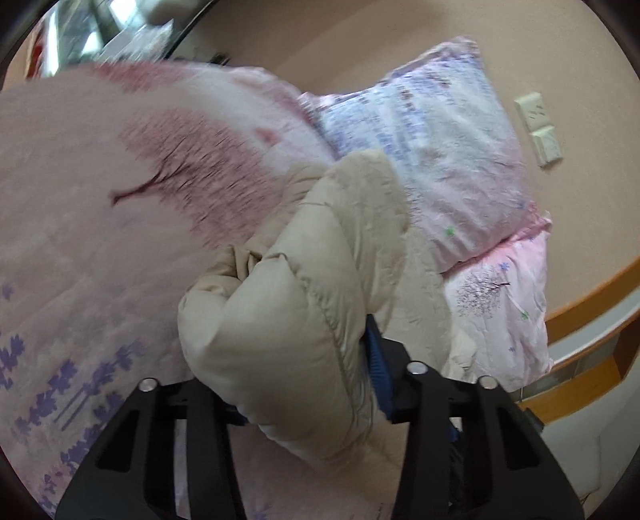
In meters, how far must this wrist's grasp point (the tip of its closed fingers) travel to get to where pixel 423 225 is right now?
0.345

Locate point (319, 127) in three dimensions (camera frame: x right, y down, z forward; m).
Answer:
(0.002, -0.229, 0.380)

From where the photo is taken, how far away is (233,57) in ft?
1.502

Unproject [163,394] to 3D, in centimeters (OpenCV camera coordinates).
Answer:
(-5.4, 4.6, 6.3)

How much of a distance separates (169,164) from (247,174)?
0.074 meters

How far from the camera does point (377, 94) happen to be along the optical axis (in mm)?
362

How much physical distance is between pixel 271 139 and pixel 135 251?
204mm

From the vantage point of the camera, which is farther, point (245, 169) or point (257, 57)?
point (257, 57)

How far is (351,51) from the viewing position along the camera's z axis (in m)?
0.398

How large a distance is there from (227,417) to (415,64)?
0.573 metres

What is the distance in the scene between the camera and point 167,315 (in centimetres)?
10.2

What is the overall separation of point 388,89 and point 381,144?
12.6cm

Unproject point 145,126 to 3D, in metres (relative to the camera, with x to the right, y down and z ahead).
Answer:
(-0.120, -0.093, 0.120)

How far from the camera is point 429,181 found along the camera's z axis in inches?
15.01

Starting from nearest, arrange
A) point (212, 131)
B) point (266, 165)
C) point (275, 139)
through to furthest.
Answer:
point (212, 131)
point (266, 165)
point (275, 139)

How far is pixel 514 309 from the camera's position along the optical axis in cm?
42.8

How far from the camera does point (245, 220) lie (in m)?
0.173

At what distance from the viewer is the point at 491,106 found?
31.6cm

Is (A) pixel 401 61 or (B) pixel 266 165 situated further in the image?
(A) pixel 401 61

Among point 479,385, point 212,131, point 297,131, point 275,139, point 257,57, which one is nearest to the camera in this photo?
point 479,385

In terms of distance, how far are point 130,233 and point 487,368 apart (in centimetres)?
74.5

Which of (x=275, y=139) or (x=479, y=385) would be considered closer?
(x=479, y=385)

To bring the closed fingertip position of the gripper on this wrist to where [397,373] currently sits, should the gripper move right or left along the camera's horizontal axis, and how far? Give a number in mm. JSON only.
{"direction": "right", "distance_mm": 27}

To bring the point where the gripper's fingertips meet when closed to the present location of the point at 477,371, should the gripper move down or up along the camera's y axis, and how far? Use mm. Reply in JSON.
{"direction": "down", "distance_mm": 267}

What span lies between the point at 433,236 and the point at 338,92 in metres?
0.370

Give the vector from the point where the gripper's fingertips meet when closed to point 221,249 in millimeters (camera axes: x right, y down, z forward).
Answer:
(-61, -41, 15)

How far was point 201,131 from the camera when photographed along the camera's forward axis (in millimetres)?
165
